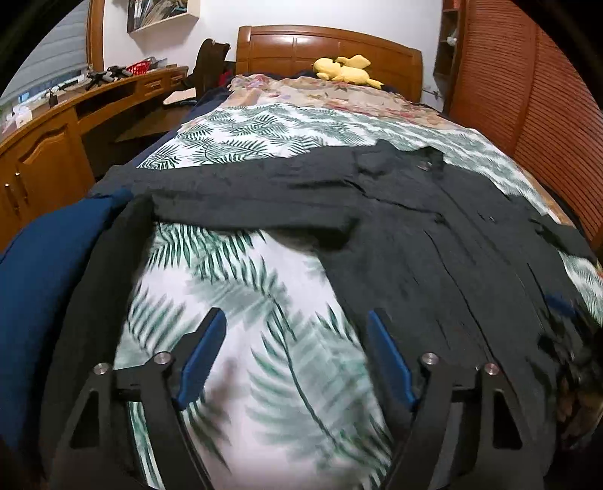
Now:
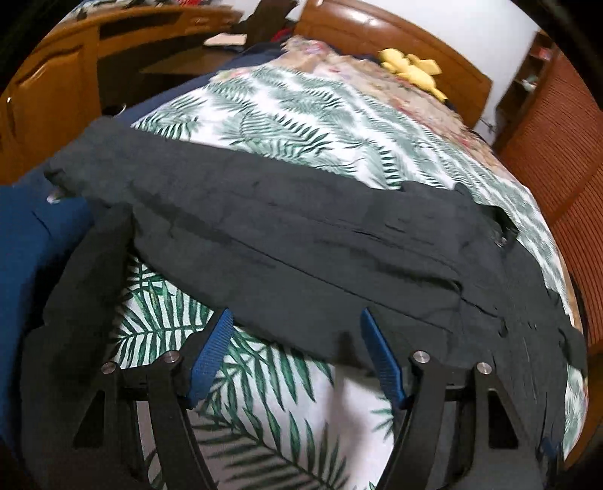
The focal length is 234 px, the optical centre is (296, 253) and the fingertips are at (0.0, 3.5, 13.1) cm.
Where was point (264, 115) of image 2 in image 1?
[219, 143]
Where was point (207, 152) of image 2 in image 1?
[187, 169]
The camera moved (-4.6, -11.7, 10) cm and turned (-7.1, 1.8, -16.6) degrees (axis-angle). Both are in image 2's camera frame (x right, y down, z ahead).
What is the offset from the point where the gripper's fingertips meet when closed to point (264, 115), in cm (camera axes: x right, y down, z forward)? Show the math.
Match in image 1: (219, 143)
Lens distortion: too large to triangulate
Depth ≈ 27.4 cm
Right of the camera ≈ -4.4 cm
Down from the camera ≈ -18.8 cm
From the fingertips = (right, down, depth) - fingertips = (-4.4, -18.8, 27.4) - (0.0, 3.5, 13.1) = (-4.4, -22.3, 14.3) cm
Is that point where the fingertips would close? no
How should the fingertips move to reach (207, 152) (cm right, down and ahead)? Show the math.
Match in image 1: (187, 169)
Lens distortion: too large to triangulate
Depth ≈ 18.0 cm
Right of the camera ≈ -7.8 cm
Down from the camera ≈ -8.9 cm
From the fingertips = (right, down, depth) - fingertips = (-7.8, -8.9, 18.0) - (0.0, 3.5, 13.1) = (-7.8, -12.4, 4.9) cm
Is that point where the fingertips would close? no
